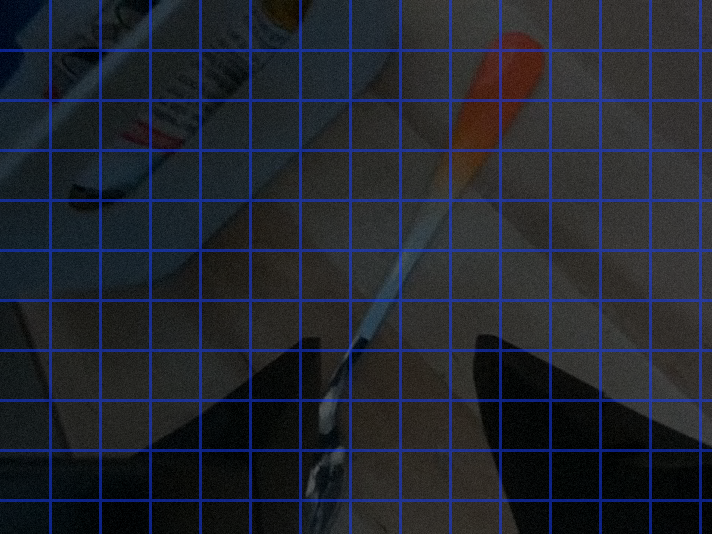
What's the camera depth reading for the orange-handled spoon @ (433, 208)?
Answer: 136 mm
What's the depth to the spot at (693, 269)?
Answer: 127 mm
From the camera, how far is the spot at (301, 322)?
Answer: 139 mm
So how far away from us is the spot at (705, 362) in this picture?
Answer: 124 mm
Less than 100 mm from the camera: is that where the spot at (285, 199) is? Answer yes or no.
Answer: No
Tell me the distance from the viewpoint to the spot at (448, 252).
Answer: 136 mm
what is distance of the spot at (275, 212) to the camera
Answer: 143 mm
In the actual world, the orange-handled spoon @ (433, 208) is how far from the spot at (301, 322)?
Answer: 50 mm
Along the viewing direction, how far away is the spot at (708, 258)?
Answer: 127 mm
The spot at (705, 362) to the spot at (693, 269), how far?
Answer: 25 mm
